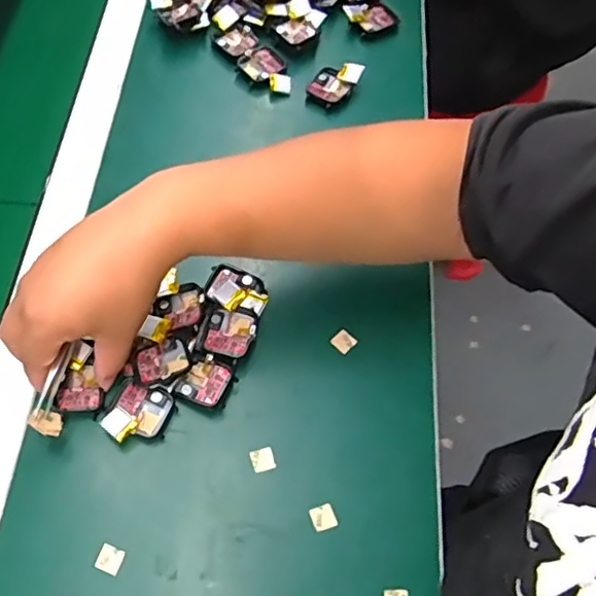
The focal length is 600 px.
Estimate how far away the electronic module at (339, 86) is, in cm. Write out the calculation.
Edges: (352, 62), (324, 109)
Real size ~ 5.4 cm
Size in pixels = sqrt((352 - 324)**2 + (109 - 62)**2) = 55 px
Depth = focal length * real size / size in pixels = 600 * 5.4 / 55 = 58.9 cm
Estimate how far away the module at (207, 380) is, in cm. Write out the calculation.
Edges: (178, 380), (226, 398)
Real size ~ 3.8 cm
Size in pixels = sqrt((226 - 178)**2 + (398 - 380)**2) = 51 px
Depth = focal length * real size / size in pixels = 600 * 3.8 / 51 = 44.7 cm
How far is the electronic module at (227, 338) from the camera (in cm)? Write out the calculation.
Edges: (200, 326), (254, 342)
Real size ~ 4.3 cm
Size in pixels = sqrt((254 - 200)**2 + (342 - 326)**2) = 56 px
Depth = focal length * real size / size in pixels = 600 * 4.3 / 56 = 46.1 cm
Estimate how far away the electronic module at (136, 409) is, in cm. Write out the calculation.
Edges: (160, 387), (120, 444)
Real size ~ 5.0 cm
Size in pixels = sqrt((160 - 120)**2 + (444 - 387)**2) = 70 px
Depth = focal length * real size / size in pixels = 600 * 5.0 / 70 = 42.9 cm
